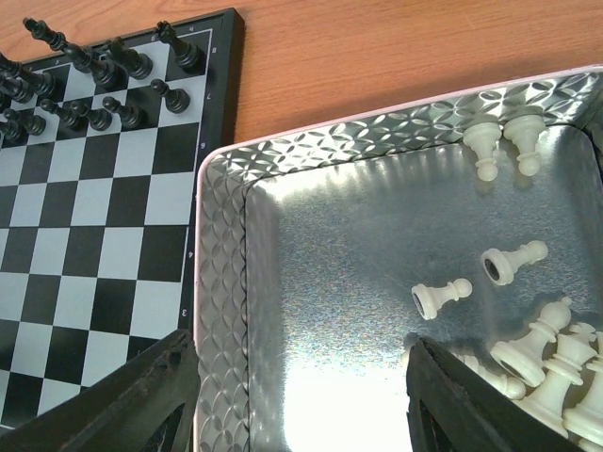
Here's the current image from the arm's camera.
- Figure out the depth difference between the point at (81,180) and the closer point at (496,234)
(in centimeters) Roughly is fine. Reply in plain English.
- by 8 cm
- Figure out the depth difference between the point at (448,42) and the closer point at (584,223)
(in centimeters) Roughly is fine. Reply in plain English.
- by 4 cm
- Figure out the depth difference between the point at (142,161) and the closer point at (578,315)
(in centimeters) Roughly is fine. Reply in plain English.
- by 9 cm
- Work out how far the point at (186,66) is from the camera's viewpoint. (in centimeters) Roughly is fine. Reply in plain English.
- Approximately 23 cm.
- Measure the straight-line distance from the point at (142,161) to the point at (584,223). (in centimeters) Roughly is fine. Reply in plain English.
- It's about 24 cm.
